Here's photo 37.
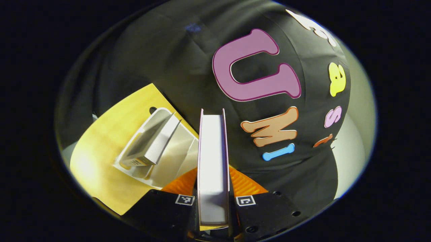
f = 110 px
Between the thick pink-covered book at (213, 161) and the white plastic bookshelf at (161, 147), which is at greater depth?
the white plastic bookshelf

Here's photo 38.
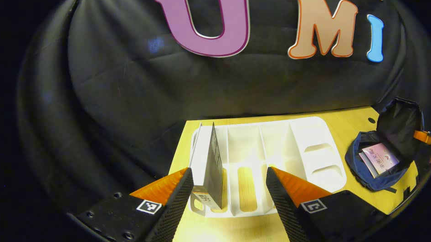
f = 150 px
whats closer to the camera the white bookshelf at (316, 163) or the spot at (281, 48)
the white bookshelf at (316, 163)

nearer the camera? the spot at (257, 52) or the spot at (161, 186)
the spot at (161, 186)

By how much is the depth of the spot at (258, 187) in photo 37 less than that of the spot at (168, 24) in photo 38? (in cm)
24.1 centimetres

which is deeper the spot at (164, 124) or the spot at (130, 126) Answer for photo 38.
the spot at (164, 124)

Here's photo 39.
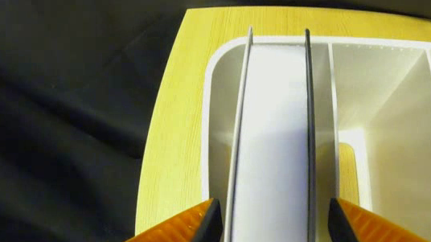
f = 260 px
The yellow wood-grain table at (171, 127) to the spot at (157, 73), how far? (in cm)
approximately 19.9 centimetres

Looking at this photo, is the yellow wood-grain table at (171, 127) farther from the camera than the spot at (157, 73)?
no

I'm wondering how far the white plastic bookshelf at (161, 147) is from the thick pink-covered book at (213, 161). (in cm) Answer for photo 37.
approximately 13.8 centimetres

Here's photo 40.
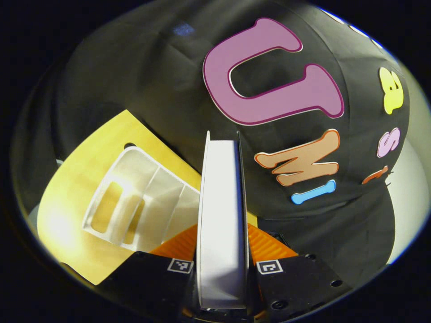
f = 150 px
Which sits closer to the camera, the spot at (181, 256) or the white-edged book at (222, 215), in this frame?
the spot at (181, 256)

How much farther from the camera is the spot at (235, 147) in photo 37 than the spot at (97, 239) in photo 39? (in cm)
16.1 centimetres

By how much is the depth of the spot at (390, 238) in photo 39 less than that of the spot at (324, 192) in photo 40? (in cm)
55.4 centimetres

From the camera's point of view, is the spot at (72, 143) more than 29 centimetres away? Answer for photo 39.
yes

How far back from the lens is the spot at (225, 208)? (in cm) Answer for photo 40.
approximately 10.7 centimetres

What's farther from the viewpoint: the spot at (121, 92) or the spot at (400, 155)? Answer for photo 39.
the spot at (121, 92)

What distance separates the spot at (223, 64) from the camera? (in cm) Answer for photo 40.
approximately 26.2 centimetres

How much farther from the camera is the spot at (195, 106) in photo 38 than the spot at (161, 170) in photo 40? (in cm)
25.2 centimetres

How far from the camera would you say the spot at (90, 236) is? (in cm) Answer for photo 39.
approximately 52.5 centimetres

